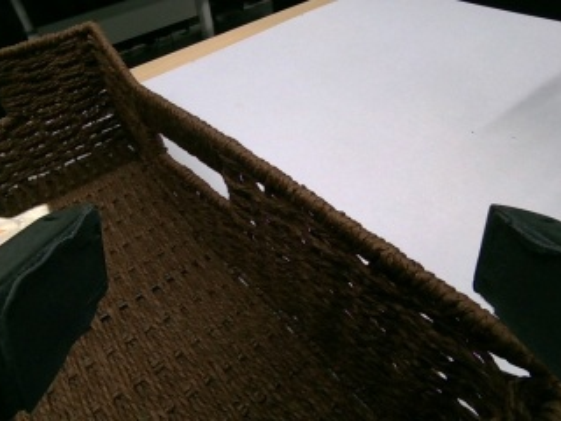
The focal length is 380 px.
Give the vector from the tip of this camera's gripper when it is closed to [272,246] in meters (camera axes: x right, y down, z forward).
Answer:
(-0.008, 0.016, 0.079)

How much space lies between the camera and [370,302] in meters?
0.143

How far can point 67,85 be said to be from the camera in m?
0.319

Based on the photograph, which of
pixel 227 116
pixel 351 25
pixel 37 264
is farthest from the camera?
pixel 351 25

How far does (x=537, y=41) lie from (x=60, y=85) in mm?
550

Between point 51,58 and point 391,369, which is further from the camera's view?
point 51,58

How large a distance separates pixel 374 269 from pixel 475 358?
4.0cm

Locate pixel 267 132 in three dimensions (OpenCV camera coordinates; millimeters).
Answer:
(-14, -79, 385)

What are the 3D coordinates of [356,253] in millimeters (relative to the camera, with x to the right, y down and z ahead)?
(27, 15, 135)

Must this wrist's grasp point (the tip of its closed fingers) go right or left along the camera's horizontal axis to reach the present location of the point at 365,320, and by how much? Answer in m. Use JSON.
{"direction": "right", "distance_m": 0.030}

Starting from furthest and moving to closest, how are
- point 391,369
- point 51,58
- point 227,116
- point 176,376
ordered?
point 227,116 > point 51,58 > point 176,376 > point 391,369

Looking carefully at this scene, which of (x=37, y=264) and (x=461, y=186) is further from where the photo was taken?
(x=461, y=186)

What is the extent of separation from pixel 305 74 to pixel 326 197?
0.714 feet

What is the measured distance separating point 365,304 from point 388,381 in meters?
0.048

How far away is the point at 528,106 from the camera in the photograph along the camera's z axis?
391mm

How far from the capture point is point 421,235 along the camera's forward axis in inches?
11.07

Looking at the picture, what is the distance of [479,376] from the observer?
122mm

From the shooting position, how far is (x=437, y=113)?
0.391m

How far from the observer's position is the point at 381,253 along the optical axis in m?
0.125

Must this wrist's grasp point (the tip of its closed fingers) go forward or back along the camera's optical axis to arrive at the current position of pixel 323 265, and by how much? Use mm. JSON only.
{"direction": "forward", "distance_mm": 46}

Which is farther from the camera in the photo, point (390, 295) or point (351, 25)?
point (351, 25)

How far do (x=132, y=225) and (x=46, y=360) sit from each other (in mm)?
244

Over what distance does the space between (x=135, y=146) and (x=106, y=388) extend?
0.236m

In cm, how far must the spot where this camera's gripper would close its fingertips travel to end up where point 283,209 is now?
4.8

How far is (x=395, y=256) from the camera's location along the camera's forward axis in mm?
122

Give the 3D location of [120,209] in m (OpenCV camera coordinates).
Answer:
(-0.134, -0.001, 0.311)

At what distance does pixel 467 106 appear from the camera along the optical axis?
0.396m
